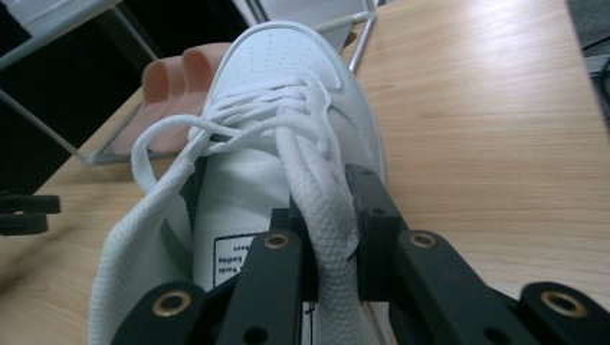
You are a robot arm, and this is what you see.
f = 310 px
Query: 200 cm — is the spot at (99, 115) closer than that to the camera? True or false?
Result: true
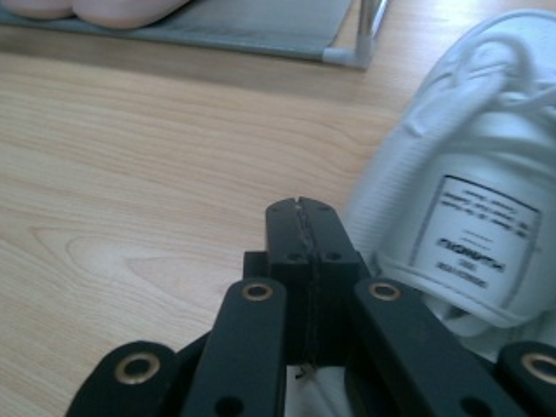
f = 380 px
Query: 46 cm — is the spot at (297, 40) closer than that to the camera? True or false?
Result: true
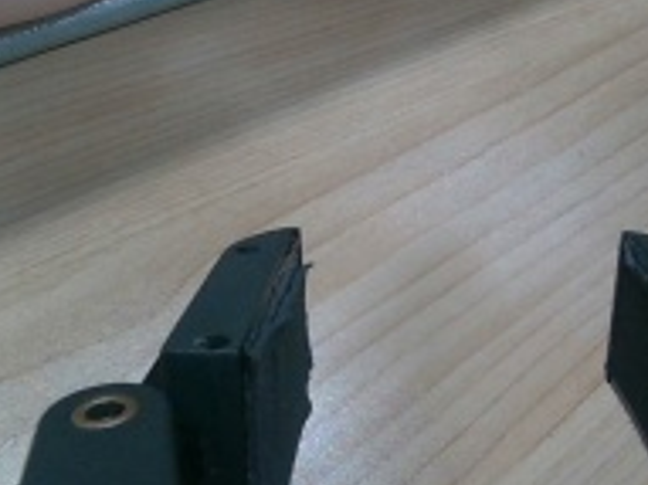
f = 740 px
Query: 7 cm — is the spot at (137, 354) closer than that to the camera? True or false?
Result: false
